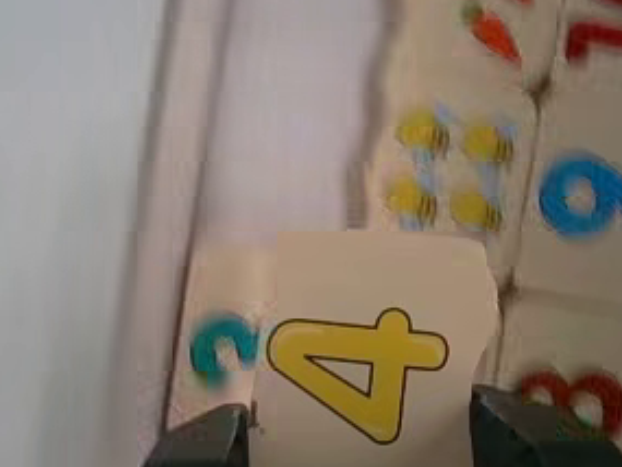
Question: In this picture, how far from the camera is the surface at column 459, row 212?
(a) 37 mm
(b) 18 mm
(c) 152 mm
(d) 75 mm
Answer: c

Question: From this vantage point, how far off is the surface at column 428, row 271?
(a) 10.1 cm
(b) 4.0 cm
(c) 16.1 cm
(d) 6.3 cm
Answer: a

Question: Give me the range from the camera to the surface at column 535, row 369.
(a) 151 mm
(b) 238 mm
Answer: a

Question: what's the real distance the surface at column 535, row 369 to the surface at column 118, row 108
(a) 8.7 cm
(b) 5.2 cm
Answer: a

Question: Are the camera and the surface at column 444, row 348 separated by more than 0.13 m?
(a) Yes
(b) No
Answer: b

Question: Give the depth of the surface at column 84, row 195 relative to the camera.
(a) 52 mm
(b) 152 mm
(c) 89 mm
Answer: b

